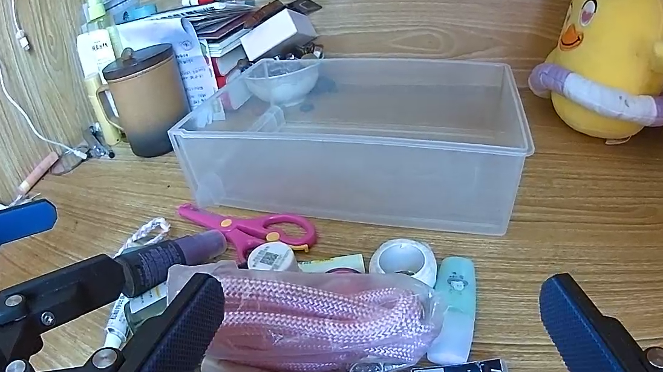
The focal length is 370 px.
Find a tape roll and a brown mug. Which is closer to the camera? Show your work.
Tape roll: at (400, 256), depth ≈ 21.7 cm
Brown mug: at (144, 82), depth ≈ 33.1 cm
Comparison: 21.7 < 33.1
Answer: tape roll
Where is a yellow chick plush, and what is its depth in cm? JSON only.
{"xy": [605, 73], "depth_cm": 28.0}
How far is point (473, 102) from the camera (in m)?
0.359
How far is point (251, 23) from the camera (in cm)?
38.9
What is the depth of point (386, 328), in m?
0.136
